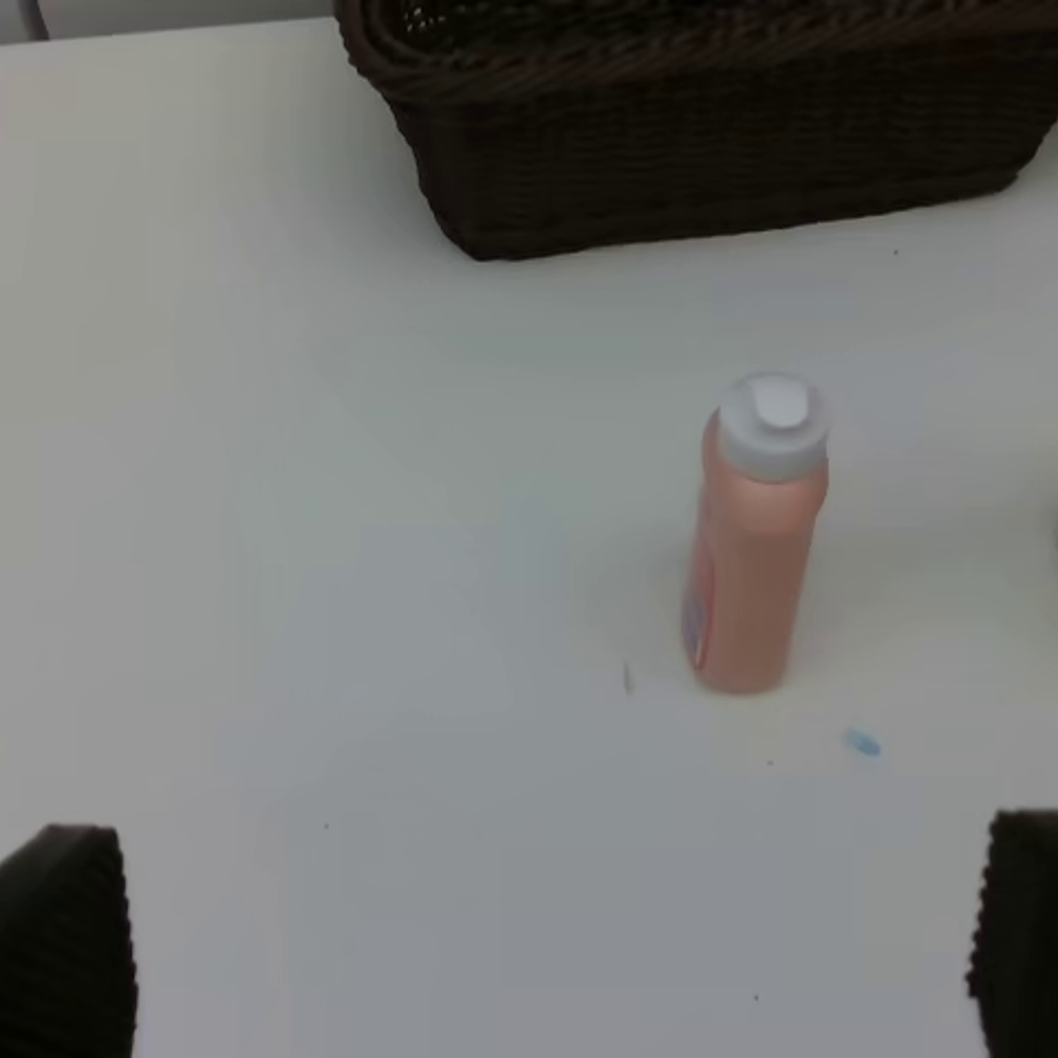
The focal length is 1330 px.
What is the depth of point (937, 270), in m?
0.549
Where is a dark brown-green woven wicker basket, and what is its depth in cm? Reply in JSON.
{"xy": [567, 126], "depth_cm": 50.4}
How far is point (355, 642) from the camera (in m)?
0.441
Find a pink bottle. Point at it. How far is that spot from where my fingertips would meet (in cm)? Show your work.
Where the fingertips would meet: at (549, 863), depth: about 12.4 cm
Pink bottle: at (768, 439), depth: about 34.1 cm
Ahead = object depth - fingertip depth = 34.1 - 12.4 = 21.7 cm
Right of the fingertips: about 6.2 cm
Down from the fingertips: about -5.5 cm
Distance = sqrt(ahead^2 + right^2 + down^2) = sqrt(21.7^2 + 6.2^2 + (-5.5)^2) = 23.2 cm
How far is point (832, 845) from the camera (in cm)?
38.7
